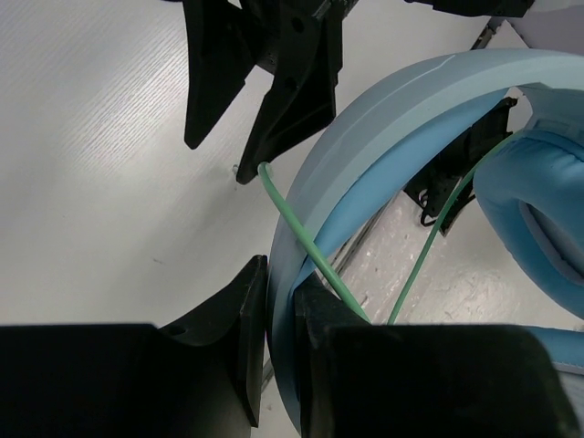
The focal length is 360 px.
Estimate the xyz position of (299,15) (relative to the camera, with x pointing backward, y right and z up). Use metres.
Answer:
(-0.162, 0.002, 0.096)

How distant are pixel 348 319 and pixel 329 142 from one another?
0.186 ft

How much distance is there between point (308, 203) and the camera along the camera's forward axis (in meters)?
0.10

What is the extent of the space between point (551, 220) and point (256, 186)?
0.35 m

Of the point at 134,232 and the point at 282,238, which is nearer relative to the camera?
the point at 282,238

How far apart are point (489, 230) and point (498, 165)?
1.658ft

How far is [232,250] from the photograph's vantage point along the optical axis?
0.45 metres

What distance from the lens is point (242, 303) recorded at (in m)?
0.10

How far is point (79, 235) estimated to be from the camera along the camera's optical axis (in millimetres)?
389

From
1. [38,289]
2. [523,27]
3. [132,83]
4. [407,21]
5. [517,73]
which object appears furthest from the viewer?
[523,27]

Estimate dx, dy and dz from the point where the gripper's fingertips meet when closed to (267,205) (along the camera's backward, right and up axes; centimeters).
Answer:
(-31.7, -2.9, 4.0)

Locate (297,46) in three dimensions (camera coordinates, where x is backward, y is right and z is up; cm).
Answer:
(-17.5, 0.2, 8.8)

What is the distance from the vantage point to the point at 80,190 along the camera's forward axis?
0.39 m

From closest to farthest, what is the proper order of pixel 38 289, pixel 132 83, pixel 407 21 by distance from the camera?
pixel 38 289 → pixel 132 83 → pixel 407 21

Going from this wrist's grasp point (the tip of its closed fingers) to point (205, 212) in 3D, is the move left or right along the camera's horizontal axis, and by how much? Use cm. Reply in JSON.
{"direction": "left", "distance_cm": 10.3}

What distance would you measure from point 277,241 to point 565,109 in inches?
4.51

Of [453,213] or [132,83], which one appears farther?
[453,213]

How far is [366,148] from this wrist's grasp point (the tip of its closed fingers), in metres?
0.07

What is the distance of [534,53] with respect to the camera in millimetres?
104

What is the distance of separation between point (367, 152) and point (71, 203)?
39.1cm

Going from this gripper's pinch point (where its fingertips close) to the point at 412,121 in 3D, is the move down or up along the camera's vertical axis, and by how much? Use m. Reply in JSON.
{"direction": "up", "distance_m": 0.045}

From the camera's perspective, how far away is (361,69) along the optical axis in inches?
20.68

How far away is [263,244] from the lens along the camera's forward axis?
463 millimetres

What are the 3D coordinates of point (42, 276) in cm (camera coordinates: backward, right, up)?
(-37.5, -26.8, -5.5)

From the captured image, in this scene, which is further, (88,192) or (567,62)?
(88,192)

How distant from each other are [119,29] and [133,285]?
0.971 feet

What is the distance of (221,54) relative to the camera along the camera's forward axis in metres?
0.22
